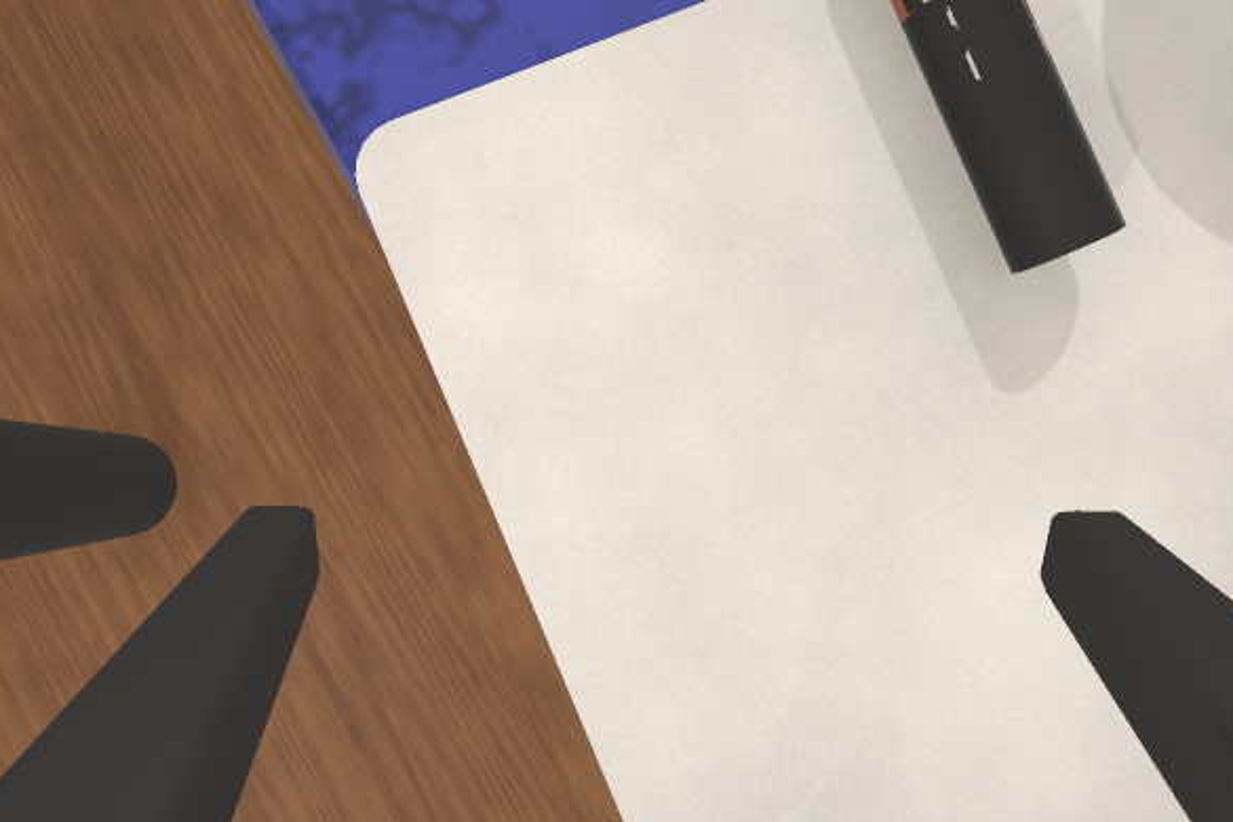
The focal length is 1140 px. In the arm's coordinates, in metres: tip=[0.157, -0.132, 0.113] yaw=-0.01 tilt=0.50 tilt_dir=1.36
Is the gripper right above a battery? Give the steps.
Battery: at (989, 76)
Going straight down, the gripper lands at: (587, 515)
Gap right in the image ≈ 0.060 m
Gap up in the image ≈ 0.068 m
Image right, in the arm's axes = (cos(yaw), sin(yaw)) = (cos(-0.01), sin(-0.01)) = (1.000, -0.010)
Image up, in the arm's axes = (-sin(yaw), cos(yaw)) = (0.010, 1.000)
Move = gap right * image right + gap up * image up = 0.060 * (1.000, -0.010) + 0.068 * (0.010, 1.000) = (0.061, 0.067) m
New position = tip + move = (0.157, -0.132) + (0.061, 0.067) = (0.218, -0.065) m
Distance to move = sqrt(0.061^2 + 0.067^2) = 0.091 m
Lined up (within 0.02 m)? 0.091 >= 0.02, so no
